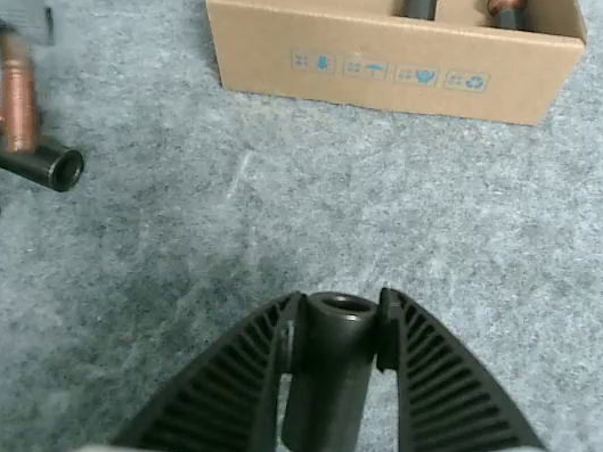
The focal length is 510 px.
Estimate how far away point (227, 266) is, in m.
0.20
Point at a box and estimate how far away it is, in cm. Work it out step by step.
Pixel: (390, 76)
Opposite edges: (211, 30), (585, 30)
Size in the image = 585 - 211 = 374 px
True size ≈ 15.5 cm
Depth = focal length × true size / size in the image = 510 × 15.5 / 374 = 21.1 cm
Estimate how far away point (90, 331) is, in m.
0.18
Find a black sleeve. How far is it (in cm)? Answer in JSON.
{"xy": [329, 385], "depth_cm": 12.1}
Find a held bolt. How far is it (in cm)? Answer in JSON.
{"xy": [16, 95], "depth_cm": 16.9}
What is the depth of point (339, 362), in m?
0.12
